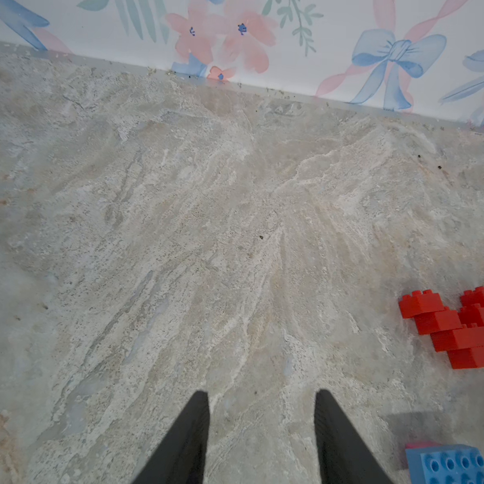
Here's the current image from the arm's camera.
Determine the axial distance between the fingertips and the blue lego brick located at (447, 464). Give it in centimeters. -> That'd be 6.5 centimeters.
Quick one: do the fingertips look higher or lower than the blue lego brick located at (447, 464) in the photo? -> The fingertips are higher in the photo.
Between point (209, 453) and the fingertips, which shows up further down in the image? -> In the image, point (209, 453) appears further down.
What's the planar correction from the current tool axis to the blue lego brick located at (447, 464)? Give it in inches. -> It's 6.2 inches to the right and 6.8 inches down.
